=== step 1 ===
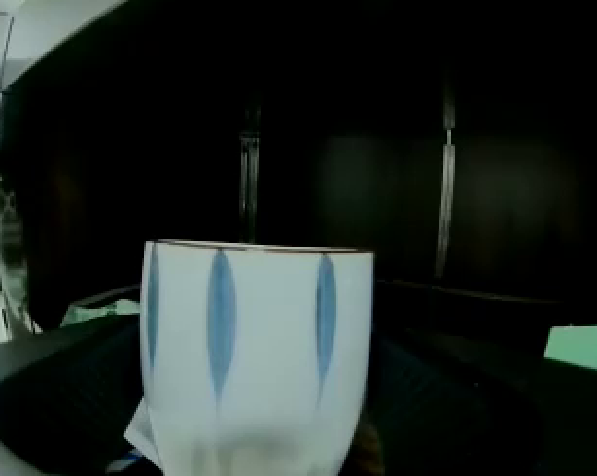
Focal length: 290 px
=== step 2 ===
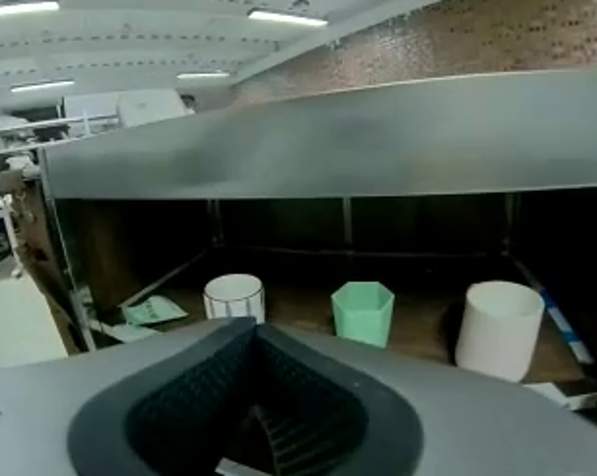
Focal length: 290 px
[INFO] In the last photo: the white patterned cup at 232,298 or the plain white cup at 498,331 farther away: white patterned cup
